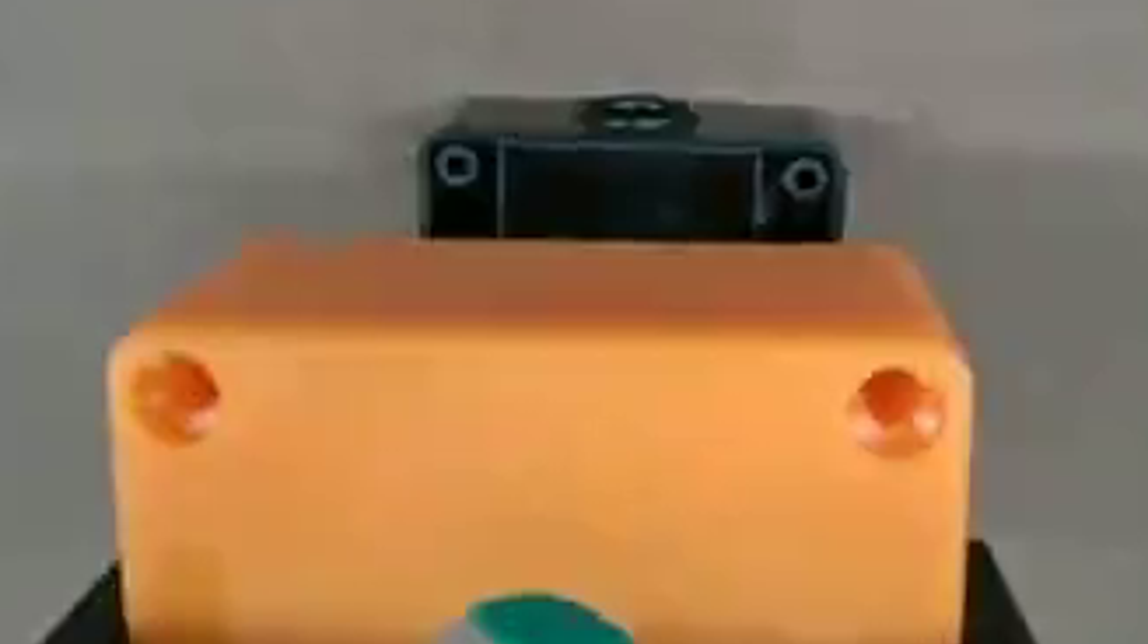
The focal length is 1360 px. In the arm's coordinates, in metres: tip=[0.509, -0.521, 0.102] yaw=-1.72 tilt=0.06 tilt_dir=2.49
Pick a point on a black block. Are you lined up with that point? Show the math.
Black block: pixel (631, 173)
Where the gripper would land: (567, 571)
Error right in the picture ≈ 0.004 m
Error up in the picture ≈ 0.031 m
Picture right, in the arm's axes = (cos(yaw), sin(yaw)) = (cos(-1.72), sin(-1.72)) = (-0.149, -0.989)
Picture up, in the arm's axes = (-sin(yaw), cos(yaw)) = (0.989, -0.149)
Move = error right × picture right + error up × picture up = 0.004 × (-0.149, -0.989) + 0.031 × (0.989, -0.149) = (0.030, -0.009) m
Target = tip + move = (0.509, -0.521) + (0.030, -0.009) = (0.539, -0.530) m
Distance to move = √(0.030² + (-0.009)²) = 0.031 m
Lined up (within 0.02 m)? 0.031 ≥ 0.02, so no
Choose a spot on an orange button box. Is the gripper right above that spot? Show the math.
Orange button box: pixel (537, 589)
Where the gripper would land: (567, 571)
Error right in the picture ≈ 0.002 m
Error up in the picture ≈ 0.015 m
Picture right, in the arm's axes = (cos(yaw), sin(yaw)) = (cos(-1.72), sin(-1.72)) = (-0.149, -0.989)
Picture up, in the arm's axes = (-sin(yaw), cos(yaw)) = (0.989, -0.149)
Move = error right × picture right + error up × picture up = 0.002 × (-0.149, -0.989) + 0.015 × (0.989, -0.149) = (0.015, -0.004) m
Target = tip + move = (0.509, -0.521) + (0.015, -0.004) = (0.524, -0.525) m
Distance to move = √(0.015² + (-0.004)²) = 0.016 m
Lined up (within 0.02 m)? 0.016 < 0.02, so yes
